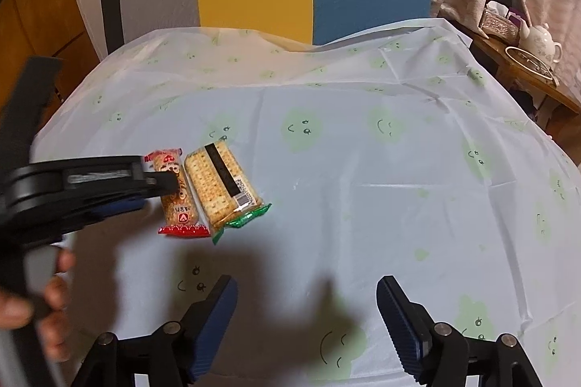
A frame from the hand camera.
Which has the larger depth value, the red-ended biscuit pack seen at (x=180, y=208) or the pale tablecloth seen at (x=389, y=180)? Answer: The pale tablecloth
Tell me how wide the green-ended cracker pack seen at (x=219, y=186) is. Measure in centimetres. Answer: 5.0 cm
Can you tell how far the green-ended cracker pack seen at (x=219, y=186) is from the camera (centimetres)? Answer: 21.4 cm
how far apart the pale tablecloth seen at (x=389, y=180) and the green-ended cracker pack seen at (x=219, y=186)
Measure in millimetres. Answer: 162 mm
